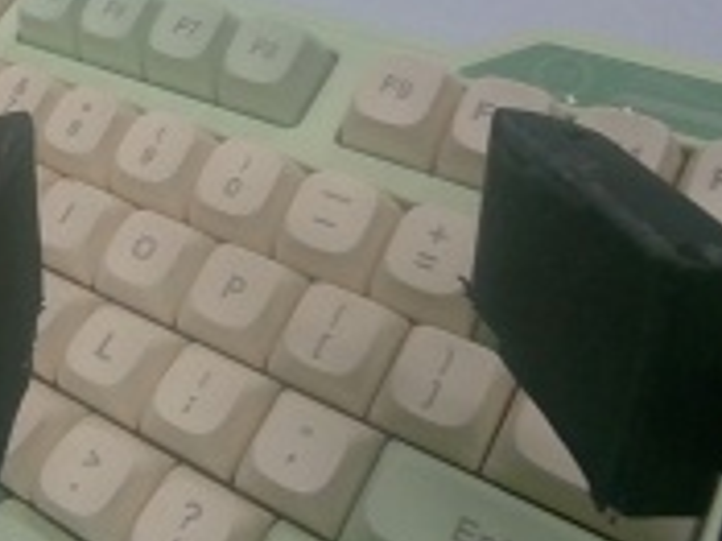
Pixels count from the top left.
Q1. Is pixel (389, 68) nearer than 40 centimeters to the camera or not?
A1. Yes.

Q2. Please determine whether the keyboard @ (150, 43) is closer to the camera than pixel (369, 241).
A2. No.

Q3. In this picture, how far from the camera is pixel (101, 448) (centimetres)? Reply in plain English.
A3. 14.2 centimeters.

